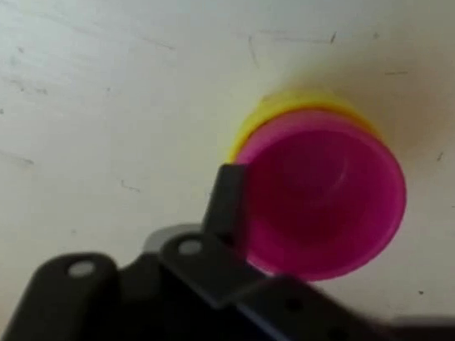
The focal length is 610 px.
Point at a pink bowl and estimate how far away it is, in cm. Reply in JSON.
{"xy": [324, 177], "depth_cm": 23.0}
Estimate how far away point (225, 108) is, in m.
0.240
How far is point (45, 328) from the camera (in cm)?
9.3
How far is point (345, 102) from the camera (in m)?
0.236
